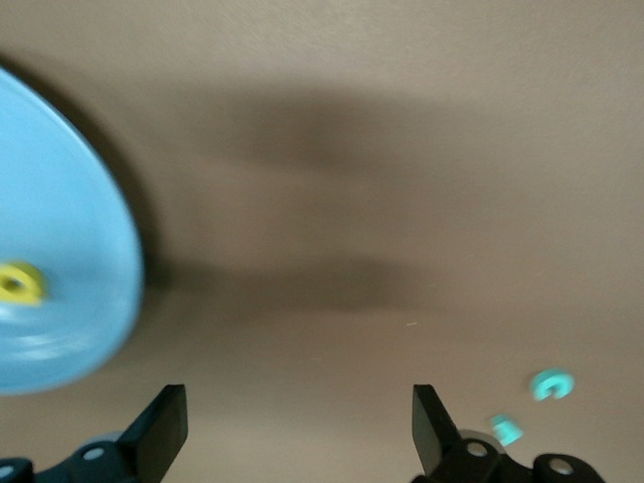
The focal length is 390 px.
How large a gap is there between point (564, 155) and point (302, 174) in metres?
0.146

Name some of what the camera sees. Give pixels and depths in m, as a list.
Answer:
- blue plate (55,292): 0.227 m

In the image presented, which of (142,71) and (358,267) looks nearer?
(142,71)

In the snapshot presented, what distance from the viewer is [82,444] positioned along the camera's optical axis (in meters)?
0.291

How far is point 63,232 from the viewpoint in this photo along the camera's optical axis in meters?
0.213

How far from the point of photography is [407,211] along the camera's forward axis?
225mm

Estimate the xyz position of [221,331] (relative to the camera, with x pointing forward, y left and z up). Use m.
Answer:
(0.254, 0.067, -0.056)

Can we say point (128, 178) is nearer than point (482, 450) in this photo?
No

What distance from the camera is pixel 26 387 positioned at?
0.235 m

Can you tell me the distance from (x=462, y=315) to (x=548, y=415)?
12.9 centimetres

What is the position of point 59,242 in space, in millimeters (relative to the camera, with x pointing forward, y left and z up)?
(215, 147, 2)

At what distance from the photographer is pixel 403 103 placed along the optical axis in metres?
0.199

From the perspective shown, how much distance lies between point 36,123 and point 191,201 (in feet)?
0.258

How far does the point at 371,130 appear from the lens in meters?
0.205

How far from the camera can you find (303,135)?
0.205 meters

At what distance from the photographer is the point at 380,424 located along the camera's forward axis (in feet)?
0.977

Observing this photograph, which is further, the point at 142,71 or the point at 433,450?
the point at 142,71

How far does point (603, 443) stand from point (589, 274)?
0.565ft
